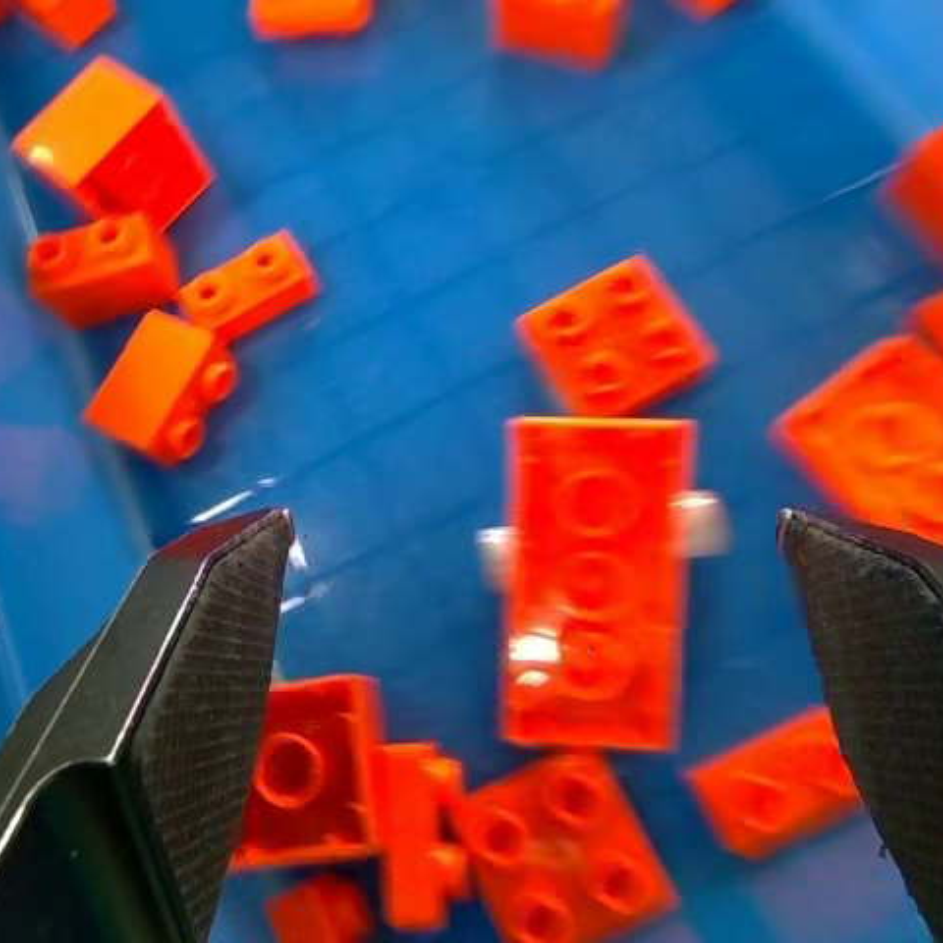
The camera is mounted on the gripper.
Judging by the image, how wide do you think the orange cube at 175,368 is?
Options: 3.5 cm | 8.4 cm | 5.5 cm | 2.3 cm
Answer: 2.3 cm
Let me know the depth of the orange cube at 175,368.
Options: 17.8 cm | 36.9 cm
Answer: 17.8 cm
